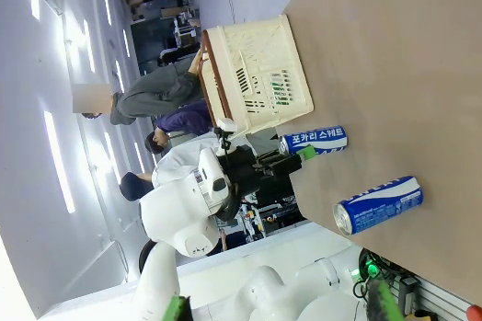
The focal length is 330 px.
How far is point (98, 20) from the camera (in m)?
4.756
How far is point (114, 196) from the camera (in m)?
4.198
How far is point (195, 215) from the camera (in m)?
0.574
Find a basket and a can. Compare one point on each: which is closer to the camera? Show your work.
Basket: at (252, 76), depth ~ 71.0 cm
Can: at (387, 200), depth ~ 46.4 cm
Compare the depths: 46.4 < 71.0
Answer: can
